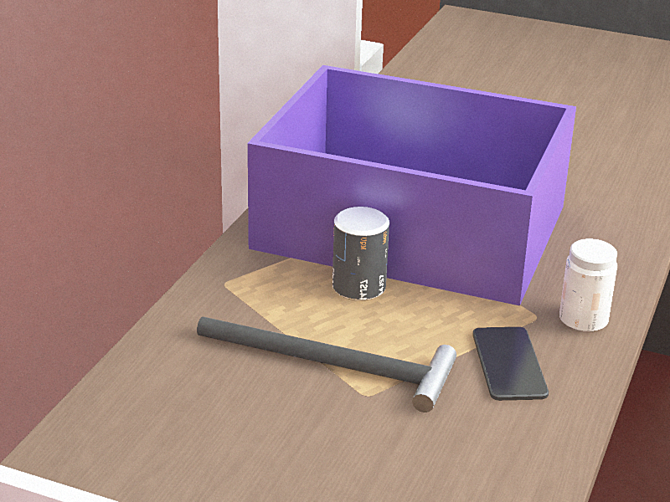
Along the viewing direction, how far away is the jar at column 588, row 285? Tell me briefly. -> Looks like 1.67 m.
camera to the can at column 360, row 253 distance pls
Tell me briefly. -> 1.73 m from the camera.
From this vantage point, how far off is pixel column 622, row 95? Tell me briefly. -> About 2.38 m from the camera.
Quick one: depth of the phone at column 509, row 364? Tell me briefly. -> About 1.64 m.
